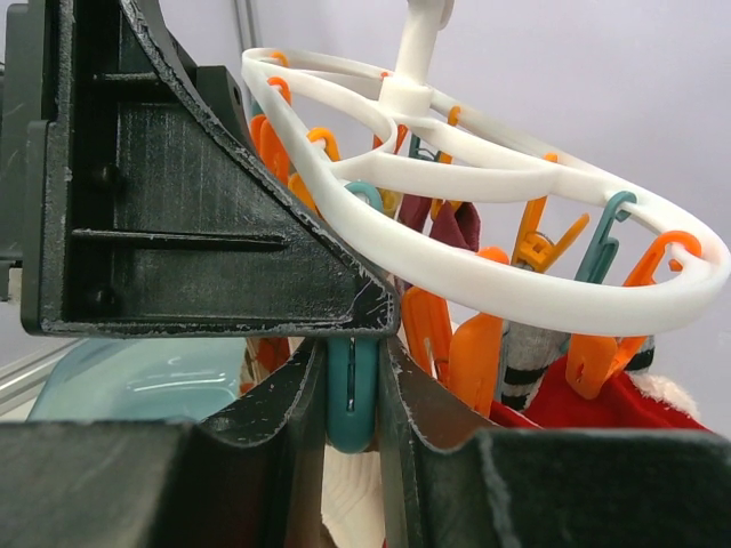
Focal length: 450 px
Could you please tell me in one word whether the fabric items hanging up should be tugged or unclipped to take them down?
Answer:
Unclipped.
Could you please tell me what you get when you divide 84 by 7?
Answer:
It is 12.
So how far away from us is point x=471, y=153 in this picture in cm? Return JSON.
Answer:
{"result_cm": 19.9}
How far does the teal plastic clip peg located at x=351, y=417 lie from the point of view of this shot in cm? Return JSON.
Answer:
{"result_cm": 12.0}
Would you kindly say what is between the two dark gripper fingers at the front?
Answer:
A teal plastic peg is between the two gripper fingers.
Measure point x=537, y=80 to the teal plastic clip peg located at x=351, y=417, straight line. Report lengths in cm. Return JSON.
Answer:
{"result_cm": 46.9}
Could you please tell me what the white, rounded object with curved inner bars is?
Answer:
It is a plastic hanging drying rack.
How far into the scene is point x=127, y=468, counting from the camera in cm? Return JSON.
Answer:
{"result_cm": 3.2}
